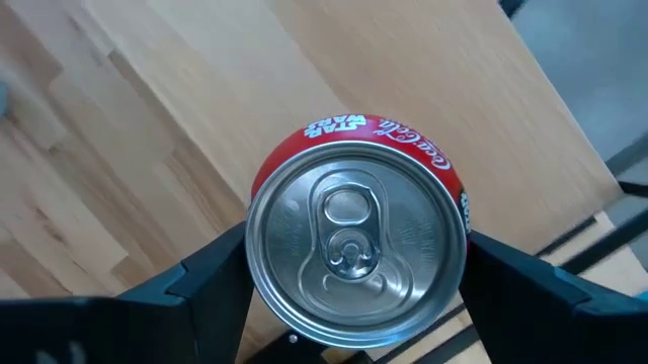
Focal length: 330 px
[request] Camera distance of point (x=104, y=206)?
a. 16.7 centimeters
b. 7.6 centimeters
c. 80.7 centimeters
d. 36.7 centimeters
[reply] d
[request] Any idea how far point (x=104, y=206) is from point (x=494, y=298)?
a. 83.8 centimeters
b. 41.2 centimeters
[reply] b
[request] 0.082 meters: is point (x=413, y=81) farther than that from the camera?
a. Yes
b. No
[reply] a
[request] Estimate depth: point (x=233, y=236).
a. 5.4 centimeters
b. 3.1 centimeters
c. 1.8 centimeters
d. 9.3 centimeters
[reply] d
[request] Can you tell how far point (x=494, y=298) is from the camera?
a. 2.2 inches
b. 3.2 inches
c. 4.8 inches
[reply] b
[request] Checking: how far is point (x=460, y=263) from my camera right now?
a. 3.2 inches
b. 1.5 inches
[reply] a
